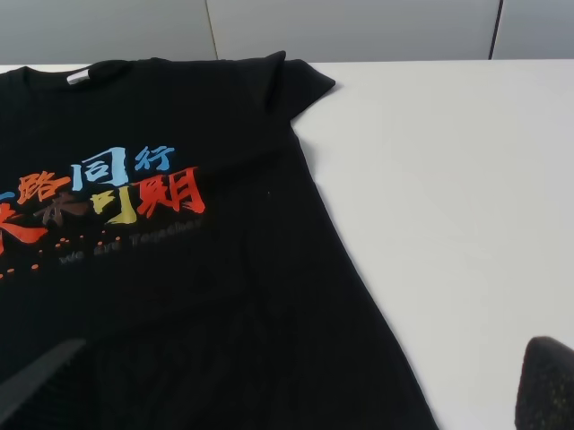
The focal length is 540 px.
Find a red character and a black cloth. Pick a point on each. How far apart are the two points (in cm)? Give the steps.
Red character: pixel (182, 181), depth ≈ 53.1 cm
Black cloth: pixel (170, 239), depth ≈ 48.3 cm
Difference across the image ≈ 5.5 cm
Depth difference = 53.1 − 48.3 = 4.8 cm
Straight-line distance = √(difference across the image² + depth difference²) = √(5.5² + 4.8²) = 7.3 cm
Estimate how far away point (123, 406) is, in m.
0.378
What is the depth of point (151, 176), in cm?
54.0
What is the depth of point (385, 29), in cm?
69.9
